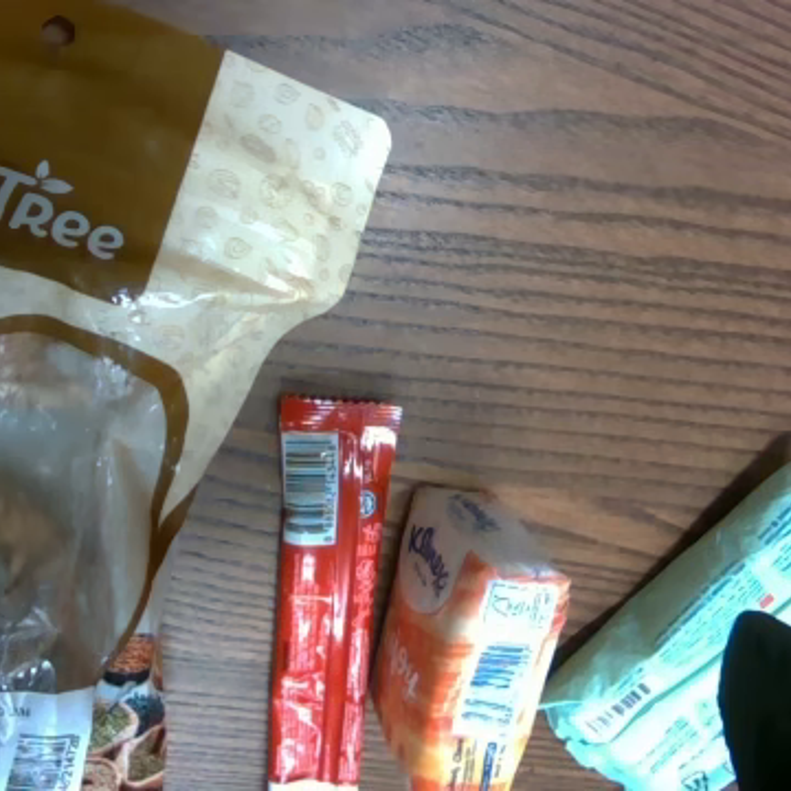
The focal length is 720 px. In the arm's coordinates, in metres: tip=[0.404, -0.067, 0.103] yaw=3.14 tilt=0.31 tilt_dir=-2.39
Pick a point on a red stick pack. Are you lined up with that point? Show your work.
Red stick pack: pixel (335, 431)
Where the gripper would land: (246, 424)
Gap right in the image ≈ 0.024 m
Gap up in the image ≈ -0.001 m
Image right, in the arm's axes = (cos(yaw), sin(yaw)) = (cos(3.14), sin(3.14)) = (-1.000, 0.002)
Image up, in the arm's axes = (-sin(yaw), cos(yaw)) = (-0.002, -1.000)
Move = gap right × image right + gap up × image up = 0.024 × (-1.000, 0.002) + (-0.001) × (-0.002, -1.000) = (-0.024, 0.001) m
New position = tip + move = (0.404, -0.067) + (-0.024, 0.001) = (0.380, -0.066) m
Distance to move = √((-0.024)² + 0.001²) = 0.024 m
Lined up (within 0.02 m)? 0.024 ≥ 0.02, so no
